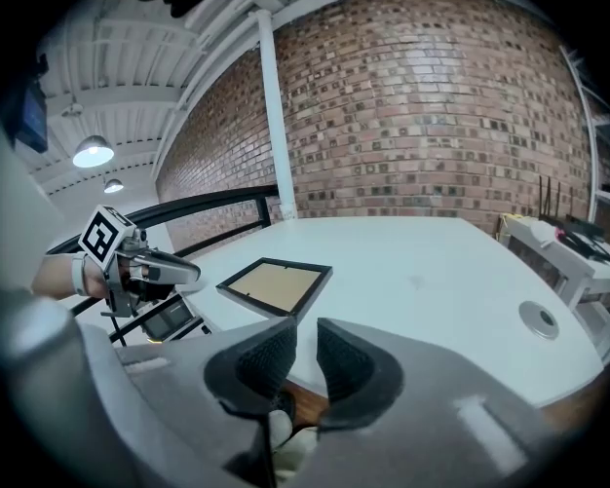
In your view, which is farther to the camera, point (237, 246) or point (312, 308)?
point (237, 246)

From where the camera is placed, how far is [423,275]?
0.185 meters

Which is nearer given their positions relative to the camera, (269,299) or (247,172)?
(269,299)

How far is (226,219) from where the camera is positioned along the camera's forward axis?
1509 millimetres

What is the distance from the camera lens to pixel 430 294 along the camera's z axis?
0.484 feet

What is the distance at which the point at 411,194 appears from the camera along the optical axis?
644 millimetres

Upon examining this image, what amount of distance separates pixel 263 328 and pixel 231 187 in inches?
59.03

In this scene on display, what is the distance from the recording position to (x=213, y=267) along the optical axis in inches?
12.50

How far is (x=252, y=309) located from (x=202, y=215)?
2162 millimetres

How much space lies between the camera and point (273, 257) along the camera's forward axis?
327 millimetres

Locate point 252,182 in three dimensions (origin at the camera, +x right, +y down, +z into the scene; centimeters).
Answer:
(-43.2, -50.9, 113.5)

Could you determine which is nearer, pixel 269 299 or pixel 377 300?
pixel 377 300

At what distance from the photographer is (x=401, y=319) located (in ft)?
0.422

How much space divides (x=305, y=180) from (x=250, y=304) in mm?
895

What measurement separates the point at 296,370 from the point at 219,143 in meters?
1.728

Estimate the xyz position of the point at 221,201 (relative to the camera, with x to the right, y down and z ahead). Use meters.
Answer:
(-0.427, -0.221, 0.684)

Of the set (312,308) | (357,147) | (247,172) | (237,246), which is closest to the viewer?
(312,308)

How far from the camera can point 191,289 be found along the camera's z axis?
9.10 inches

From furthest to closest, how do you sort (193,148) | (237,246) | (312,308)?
1. (193,148)
2. (237,246)
3. (312,308)

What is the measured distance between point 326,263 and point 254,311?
15.0 cm

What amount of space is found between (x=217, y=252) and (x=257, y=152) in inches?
37.11

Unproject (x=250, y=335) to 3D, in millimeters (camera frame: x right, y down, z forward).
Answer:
(-33, 56, 79)

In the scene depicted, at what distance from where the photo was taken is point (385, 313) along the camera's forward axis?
0.142 m
